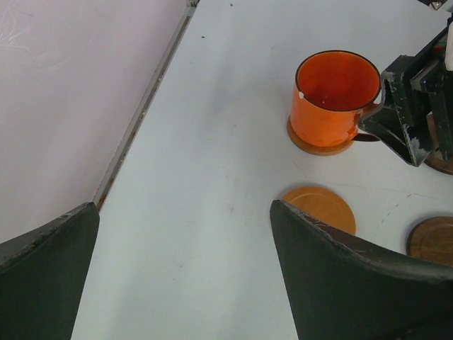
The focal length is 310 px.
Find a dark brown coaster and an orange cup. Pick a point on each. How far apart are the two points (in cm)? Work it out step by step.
Dark brown coaster: at (445, 240), depth ≈ 32.0 cm
Orange cup: at (337, 84), depth ≈ 38.1 cm
Gap across the image ≈ 20.1 cm
Depth gap = 38.1 - 32.0 = 6.1 cm
Distance = √(gap across the image² + depth gap²) = √(20.1² + 6.1²) = 21.0 cm
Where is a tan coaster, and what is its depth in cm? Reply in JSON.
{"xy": [314, 200], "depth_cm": 36.5}
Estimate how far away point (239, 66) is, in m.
0.492
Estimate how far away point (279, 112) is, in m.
0.438
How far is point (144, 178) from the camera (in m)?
0.428
